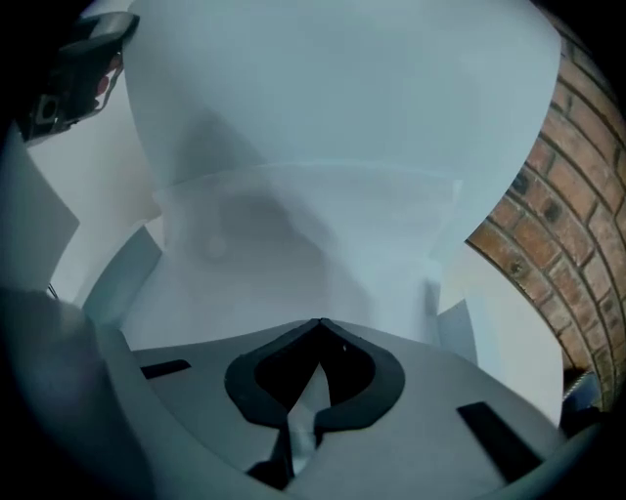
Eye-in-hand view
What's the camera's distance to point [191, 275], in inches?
4.9
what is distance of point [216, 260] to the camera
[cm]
13.6
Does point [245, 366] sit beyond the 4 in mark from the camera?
Nope.
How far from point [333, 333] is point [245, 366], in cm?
5.4
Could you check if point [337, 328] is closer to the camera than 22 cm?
Yep.
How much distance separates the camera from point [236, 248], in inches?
5.6
